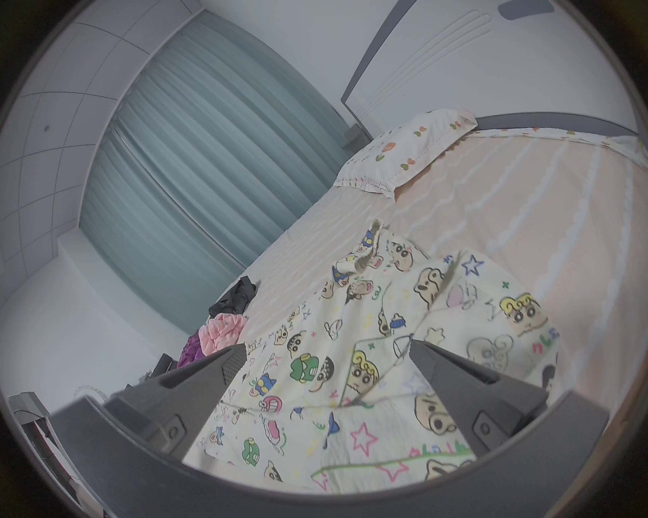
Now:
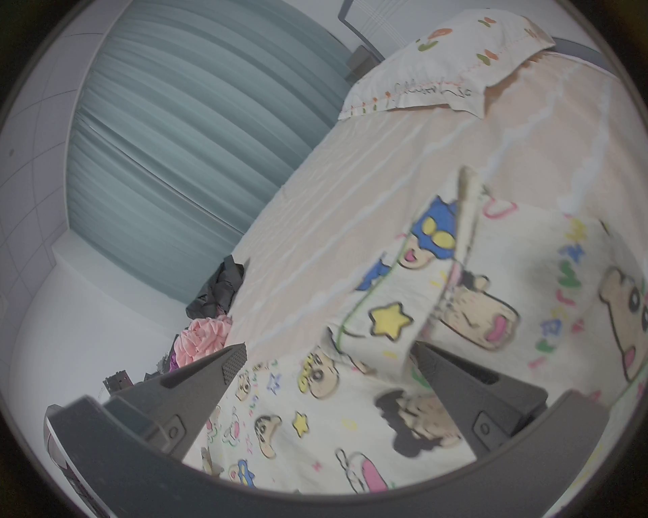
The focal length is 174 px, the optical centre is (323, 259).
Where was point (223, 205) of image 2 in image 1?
[232, 239]
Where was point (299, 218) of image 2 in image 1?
[302, 252]
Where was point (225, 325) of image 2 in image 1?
[243, 319]
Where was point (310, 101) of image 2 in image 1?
[313, 164]
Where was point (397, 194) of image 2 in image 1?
[351, 240]
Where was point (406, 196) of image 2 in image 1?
[354, 241]
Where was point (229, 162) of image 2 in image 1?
[243, 204]
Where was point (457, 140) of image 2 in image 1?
[379, 215]
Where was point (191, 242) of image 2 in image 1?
[196, 267]
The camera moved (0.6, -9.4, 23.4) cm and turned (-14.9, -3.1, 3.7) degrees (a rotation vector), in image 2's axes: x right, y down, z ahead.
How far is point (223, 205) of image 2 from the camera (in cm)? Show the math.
In image 1: (232, 239)
Lens distortion: too large to triangulate
Depth ≈ 131.6 cm
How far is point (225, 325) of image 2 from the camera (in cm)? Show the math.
In image 1: (243, 319)
Lens distortion: too large to triangulate
Depth ≈ 39.3 cm
